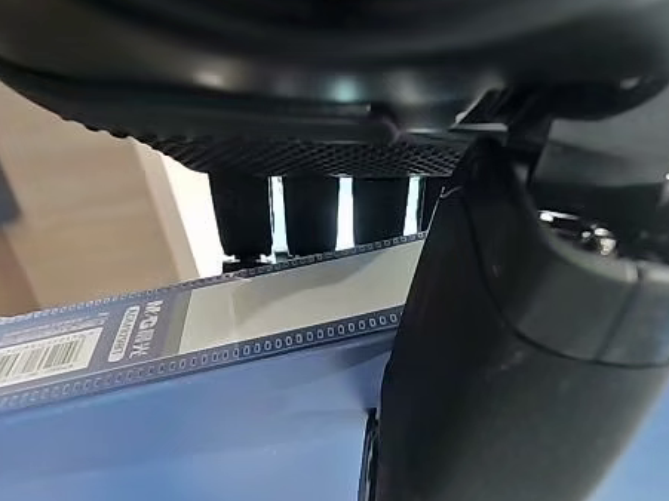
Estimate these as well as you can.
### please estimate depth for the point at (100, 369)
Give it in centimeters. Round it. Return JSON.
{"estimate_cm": 10}

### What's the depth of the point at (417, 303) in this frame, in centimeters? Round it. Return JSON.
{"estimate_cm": 7}

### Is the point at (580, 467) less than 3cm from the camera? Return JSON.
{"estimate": false}

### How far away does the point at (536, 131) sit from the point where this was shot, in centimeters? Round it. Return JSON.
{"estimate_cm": 6}

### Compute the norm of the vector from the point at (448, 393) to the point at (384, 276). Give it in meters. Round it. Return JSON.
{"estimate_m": 0.04}

